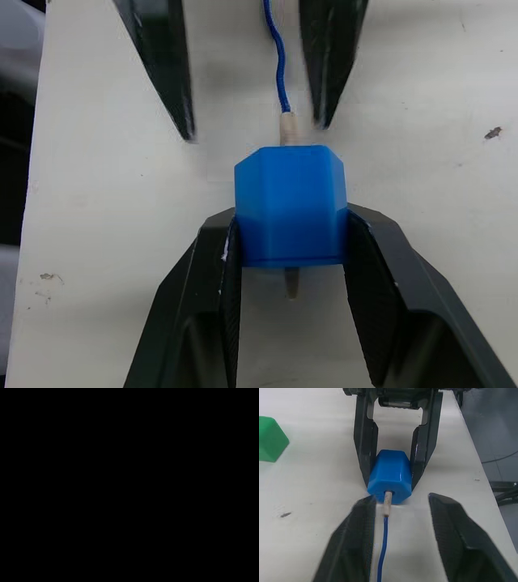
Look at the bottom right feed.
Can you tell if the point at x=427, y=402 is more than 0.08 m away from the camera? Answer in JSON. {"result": true}
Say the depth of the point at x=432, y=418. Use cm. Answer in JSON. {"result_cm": 11.1}
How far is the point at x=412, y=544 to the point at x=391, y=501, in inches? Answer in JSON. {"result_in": 1.3}
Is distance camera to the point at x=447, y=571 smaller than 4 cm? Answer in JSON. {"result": false}
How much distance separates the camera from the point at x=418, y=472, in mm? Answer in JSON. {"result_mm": 118}
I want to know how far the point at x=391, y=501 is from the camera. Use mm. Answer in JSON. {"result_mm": 112}
